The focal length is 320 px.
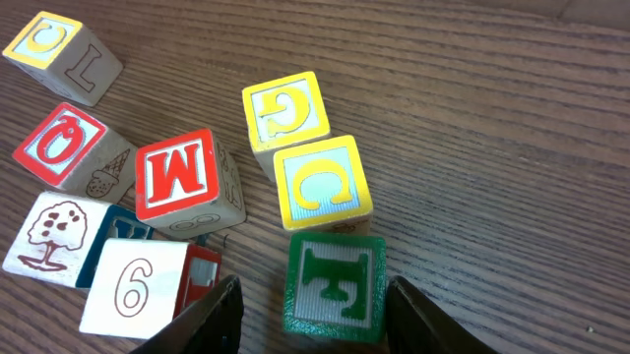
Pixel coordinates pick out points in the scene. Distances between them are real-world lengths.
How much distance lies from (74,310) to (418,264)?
5.57 inches

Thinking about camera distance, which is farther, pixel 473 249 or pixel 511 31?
pixel 511 31

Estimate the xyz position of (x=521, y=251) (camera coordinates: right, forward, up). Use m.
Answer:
(0.080, 0.121, -0.029)

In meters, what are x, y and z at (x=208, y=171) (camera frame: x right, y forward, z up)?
(-0.037, 0.114, 0.001)

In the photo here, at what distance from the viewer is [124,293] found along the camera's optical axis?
0.328 ft

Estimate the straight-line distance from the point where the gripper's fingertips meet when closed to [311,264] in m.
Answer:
0.008

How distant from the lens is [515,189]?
0.425 feet

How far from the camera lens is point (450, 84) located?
152 mm

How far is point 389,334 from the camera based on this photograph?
0.091 metres

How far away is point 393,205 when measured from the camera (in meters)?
0.133

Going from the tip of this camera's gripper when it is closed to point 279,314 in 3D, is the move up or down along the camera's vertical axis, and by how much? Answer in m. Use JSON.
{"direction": "down", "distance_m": 0.018}

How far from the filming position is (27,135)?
16.9 cm

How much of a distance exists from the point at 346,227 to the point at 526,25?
0.144m

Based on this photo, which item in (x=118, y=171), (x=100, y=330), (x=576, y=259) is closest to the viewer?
(x=100, y=330)

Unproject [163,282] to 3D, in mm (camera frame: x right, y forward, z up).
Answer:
(-47, 100, -34)

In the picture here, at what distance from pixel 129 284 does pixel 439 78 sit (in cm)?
15.4

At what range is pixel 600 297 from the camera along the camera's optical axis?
112 mm

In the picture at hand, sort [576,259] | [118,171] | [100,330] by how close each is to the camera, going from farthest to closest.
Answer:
[118,171]
[576,259]
[100,330]

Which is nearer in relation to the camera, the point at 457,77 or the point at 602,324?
the point at 602,324

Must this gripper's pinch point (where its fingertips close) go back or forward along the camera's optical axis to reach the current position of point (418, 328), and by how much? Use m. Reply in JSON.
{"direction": "back", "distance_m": 0.027}

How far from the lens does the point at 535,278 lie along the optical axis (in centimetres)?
11.6

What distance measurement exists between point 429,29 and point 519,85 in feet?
0.172

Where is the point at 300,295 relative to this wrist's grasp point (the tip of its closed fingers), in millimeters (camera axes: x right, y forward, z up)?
(-3, 0, -1)

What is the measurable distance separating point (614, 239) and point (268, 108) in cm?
13.9

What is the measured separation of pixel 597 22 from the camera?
0.505 ft

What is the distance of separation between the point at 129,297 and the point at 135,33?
0.160 meters
